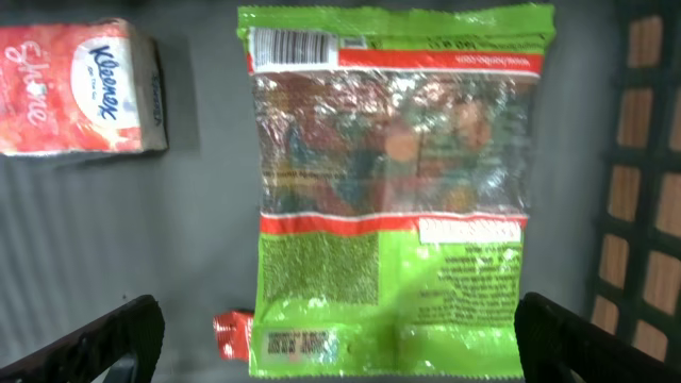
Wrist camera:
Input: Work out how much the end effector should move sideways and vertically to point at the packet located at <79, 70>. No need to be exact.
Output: Left: 11 cm, up: 6 cm.
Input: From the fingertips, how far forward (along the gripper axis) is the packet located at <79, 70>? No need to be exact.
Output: Roughly 8 cm.
